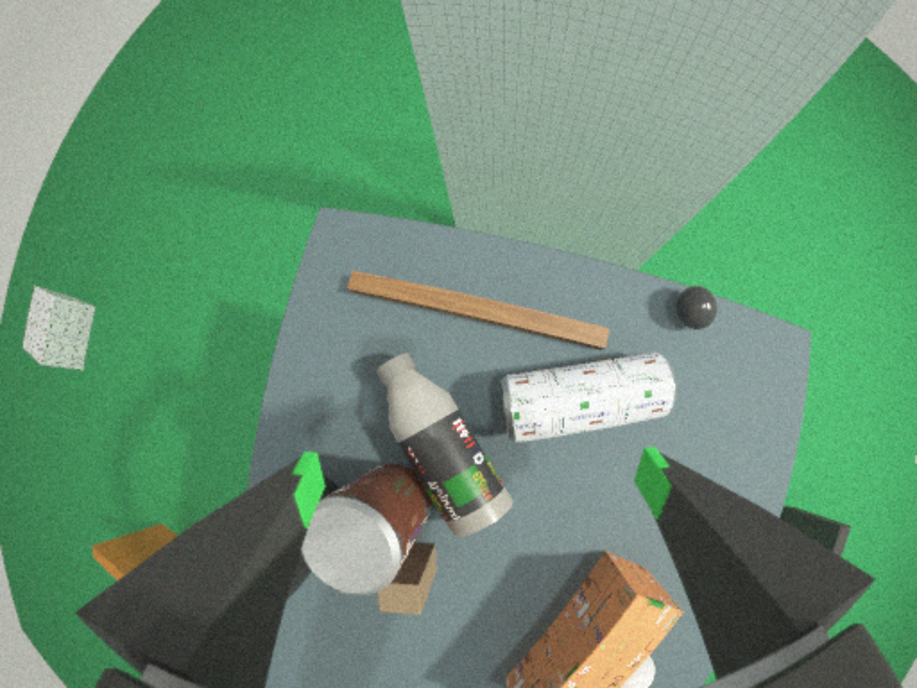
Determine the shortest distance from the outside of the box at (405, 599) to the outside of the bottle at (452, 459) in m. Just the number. 0.029
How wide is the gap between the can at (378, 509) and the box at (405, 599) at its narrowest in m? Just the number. 0.009
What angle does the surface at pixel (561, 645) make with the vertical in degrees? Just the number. 0
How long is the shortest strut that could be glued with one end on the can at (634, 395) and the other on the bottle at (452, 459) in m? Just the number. 0.022
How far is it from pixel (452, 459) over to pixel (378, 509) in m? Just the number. 0.074
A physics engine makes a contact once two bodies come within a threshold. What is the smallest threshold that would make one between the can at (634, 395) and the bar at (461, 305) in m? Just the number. 0.012
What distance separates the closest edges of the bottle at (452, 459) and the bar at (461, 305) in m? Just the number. 0.044
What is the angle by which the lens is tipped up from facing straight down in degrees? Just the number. 9
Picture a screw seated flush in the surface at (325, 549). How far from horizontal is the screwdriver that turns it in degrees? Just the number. 90
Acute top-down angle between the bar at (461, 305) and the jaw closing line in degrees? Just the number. 14
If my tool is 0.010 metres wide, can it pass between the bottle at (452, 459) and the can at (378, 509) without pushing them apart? no
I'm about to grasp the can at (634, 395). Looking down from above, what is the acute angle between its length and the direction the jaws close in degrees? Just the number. 7
